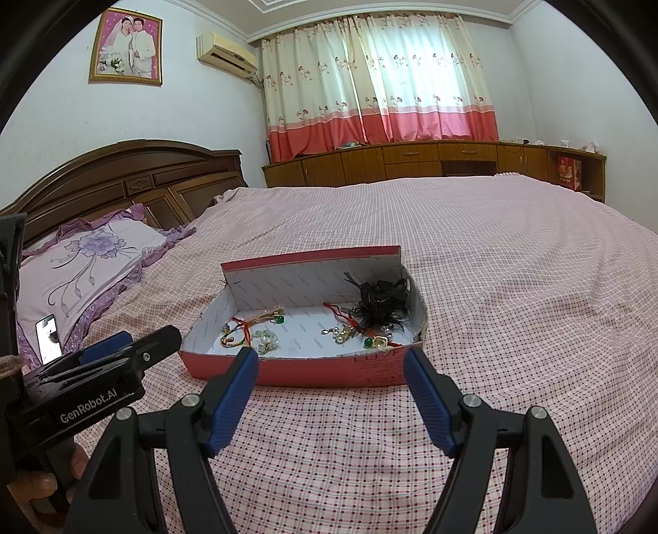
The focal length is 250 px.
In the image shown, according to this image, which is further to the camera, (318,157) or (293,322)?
(318,157)

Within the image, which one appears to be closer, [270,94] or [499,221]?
[499,221]

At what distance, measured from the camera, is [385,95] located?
1.928 meters

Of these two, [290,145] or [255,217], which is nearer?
[255,217]

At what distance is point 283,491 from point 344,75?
9.204ft

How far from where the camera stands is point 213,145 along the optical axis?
1492 millimetres

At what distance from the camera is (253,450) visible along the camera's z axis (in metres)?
0.175

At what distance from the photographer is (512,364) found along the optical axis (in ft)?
0.659

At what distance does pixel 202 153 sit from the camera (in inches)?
51.10

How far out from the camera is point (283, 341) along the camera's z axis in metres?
0.314

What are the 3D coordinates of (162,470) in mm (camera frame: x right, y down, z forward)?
(-156, 172, 147)

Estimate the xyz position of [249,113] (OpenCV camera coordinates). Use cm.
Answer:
(-76.6, -162.5, 189.7)

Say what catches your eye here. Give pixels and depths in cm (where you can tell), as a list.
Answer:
- pillow (81, 263)
- headboard (135, 181): 85.9 cm

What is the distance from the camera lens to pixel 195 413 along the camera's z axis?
6.7 centimetres

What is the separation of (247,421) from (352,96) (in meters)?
2.636

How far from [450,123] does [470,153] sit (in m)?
0.497

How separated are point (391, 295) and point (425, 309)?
0.062 meters

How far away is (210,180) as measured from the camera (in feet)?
4.415
